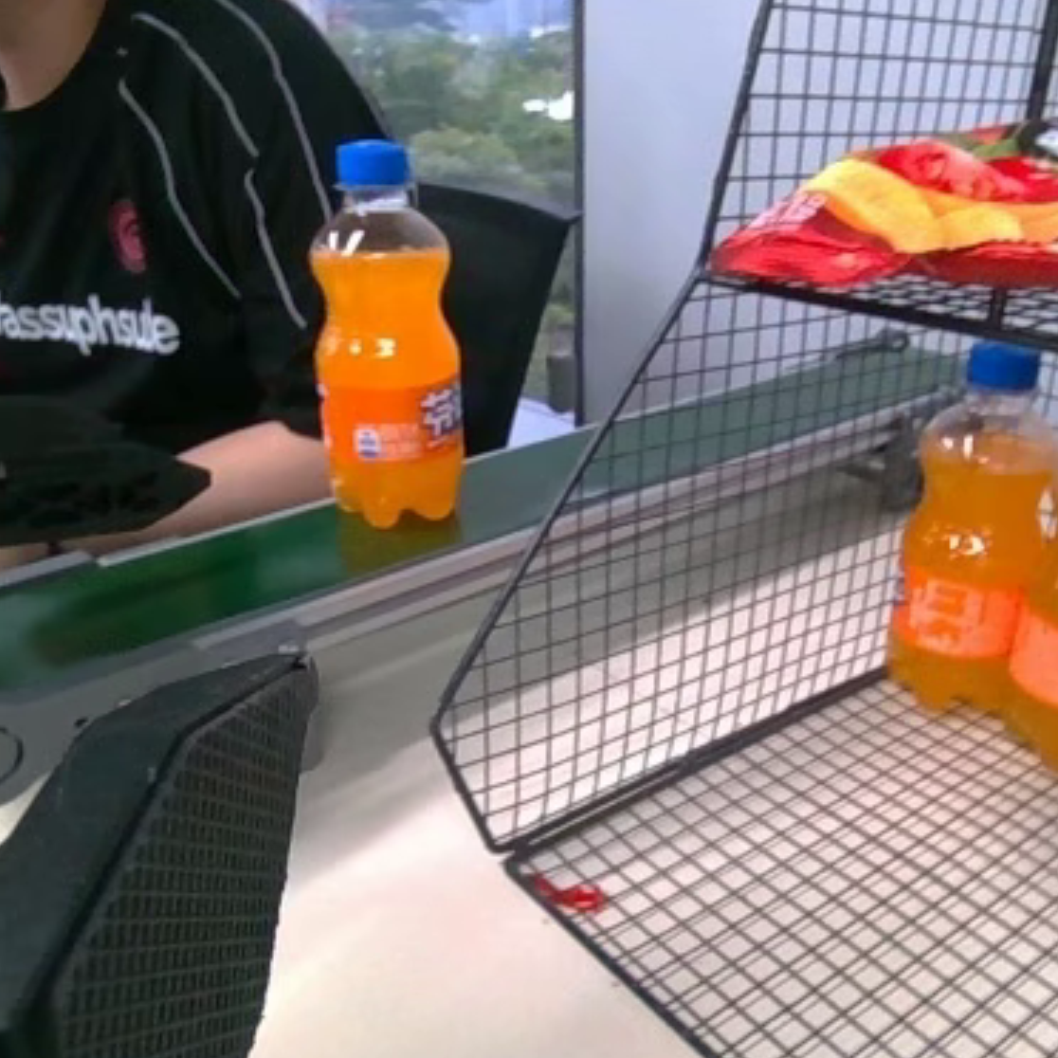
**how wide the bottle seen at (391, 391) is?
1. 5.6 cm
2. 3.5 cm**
1.

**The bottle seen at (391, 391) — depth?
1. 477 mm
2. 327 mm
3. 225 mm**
1.

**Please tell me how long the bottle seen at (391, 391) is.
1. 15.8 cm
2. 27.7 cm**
1.

